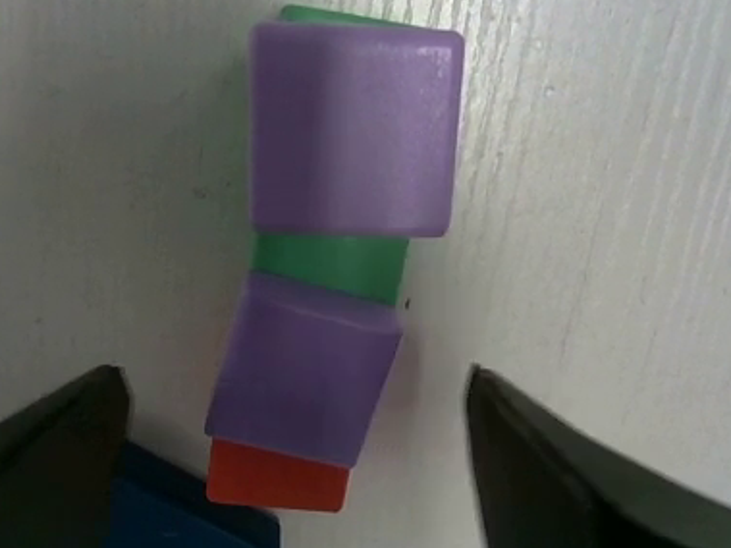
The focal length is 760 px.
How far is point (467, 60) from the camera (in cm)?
16.2
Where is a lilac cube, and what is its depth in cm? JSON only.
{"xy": [353, 101], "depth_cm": 10.5}
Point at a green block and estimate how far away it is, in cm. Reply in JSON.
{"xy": [361, 269], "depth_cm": 14.4}
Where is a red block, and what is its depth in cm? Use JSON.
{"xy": [255, 477], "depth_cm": 15.9}
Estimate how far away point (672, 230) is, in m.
0.177
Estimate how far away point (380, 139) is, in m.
0.107
